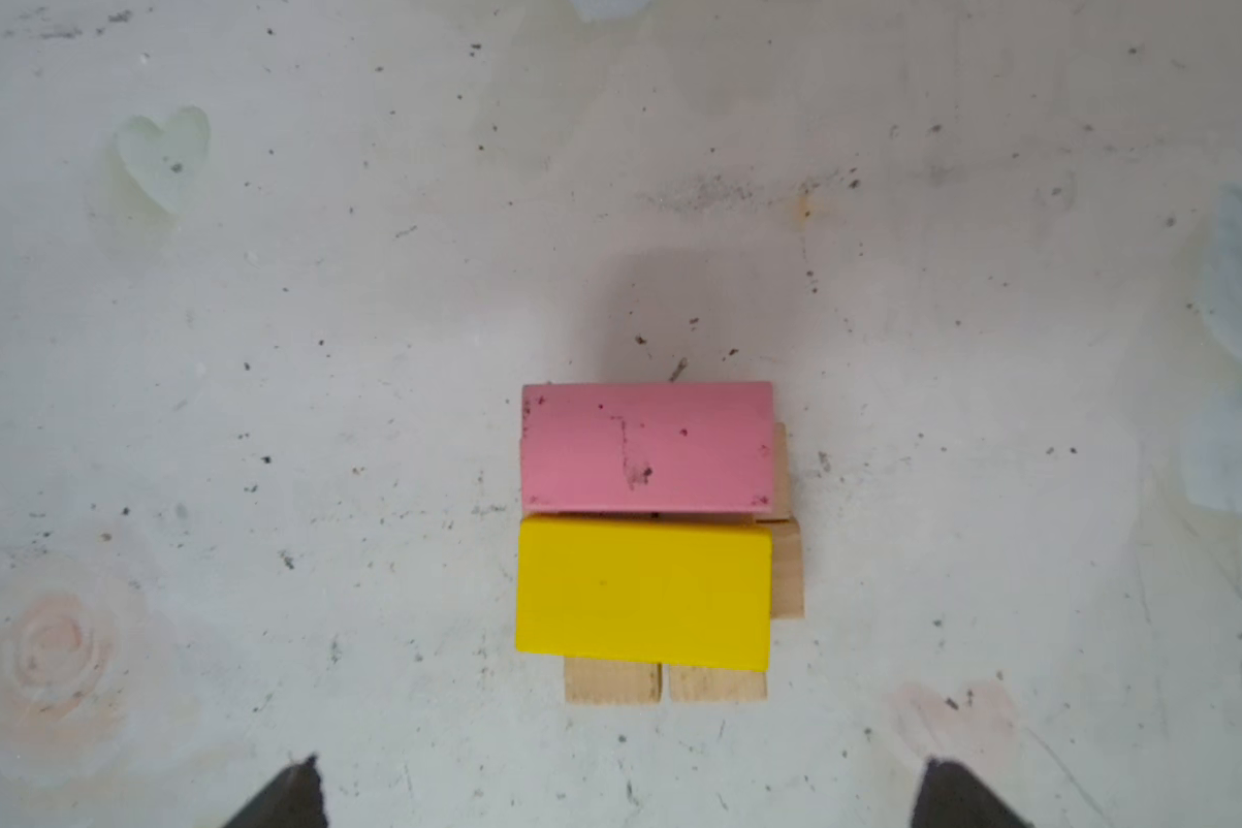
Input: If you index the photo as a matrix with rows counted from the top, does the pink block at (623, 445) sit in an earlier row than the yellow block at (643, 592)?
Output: yes
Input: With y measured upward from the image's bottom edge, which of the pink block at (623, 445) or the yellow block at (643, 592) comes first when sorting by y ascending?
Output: the yellow block
